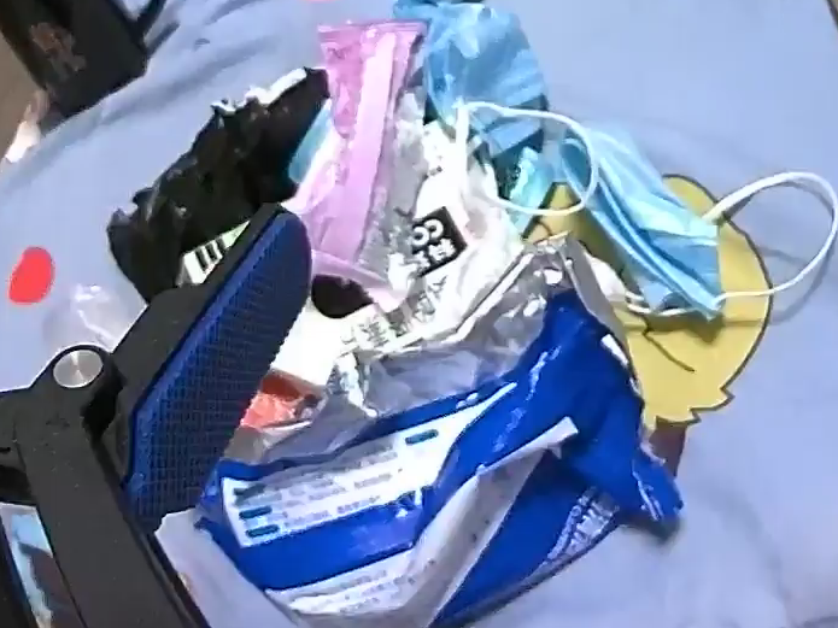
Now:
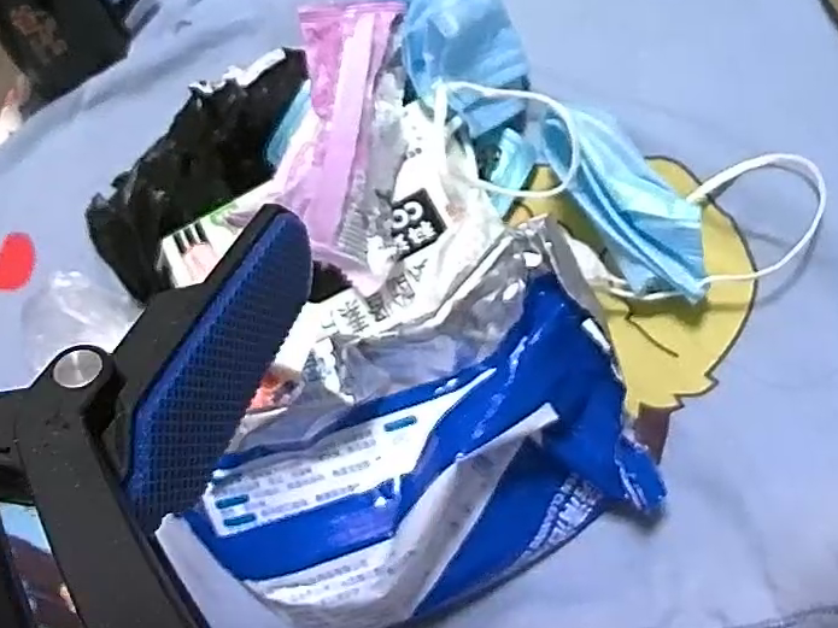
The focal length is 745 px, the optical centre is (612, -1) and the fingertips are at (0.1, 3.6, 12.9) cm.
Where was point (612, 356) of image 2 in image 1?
[630, 371]
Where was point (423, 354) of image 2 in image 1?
[445, 369]
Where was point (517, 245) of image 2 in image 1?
[538, 263]
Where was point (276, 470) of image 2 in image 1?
[299, 482]
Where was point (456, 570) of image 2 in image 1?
[475, 581]
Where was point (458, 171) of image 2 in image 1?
[478, 190]
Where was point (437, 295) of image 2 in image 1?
[458, 312]
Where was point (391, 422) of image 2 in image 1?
[412, 435]
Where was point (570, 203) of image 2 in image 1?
[589, 221]
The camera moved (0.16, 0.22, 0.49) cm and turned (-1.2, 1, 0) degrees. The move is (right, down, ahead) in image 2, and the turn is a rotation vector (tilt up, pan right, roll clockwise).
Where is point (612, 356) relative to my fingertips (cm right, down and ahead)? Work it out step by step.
Match in image 1: (630, 371)
Lens distortion: too large to triangulate
Estimated depth ~ 18.8 cm
Right of the camera ~ 0.0 cm
Down from the camera ~ 9.8 cm
Offset = (right, down, depth) - fingertips = (0.0, 9.8, 18.8) - (0.1, 3.6, 12.9) = (-0.1, 6.2, 5.9) cm
Between the fingers? no
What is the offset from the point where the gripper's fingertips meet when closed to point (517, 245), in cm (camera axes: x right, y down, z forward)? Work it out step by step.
Match in image 1: (538, 263)
Lens distortion: small
Without the rotation = (538, 263) rotated by (1.2, -1, 0) degrees = (525, 246)
Parallax in x = 525 - 517 = 8 px, too small to triangulate
Estimated depth ~ 20.2 cm
Right of the camera ~ -2.7 cm
Down from the camera ~ 7.0 cm
Offset = (right, down, depth) - fingertips = (-2.7, 7.0, 20.2) - (0.1, 3.6, 12.9) = (-2.8, 3.4, 7.3) cm
Between the fingers? no
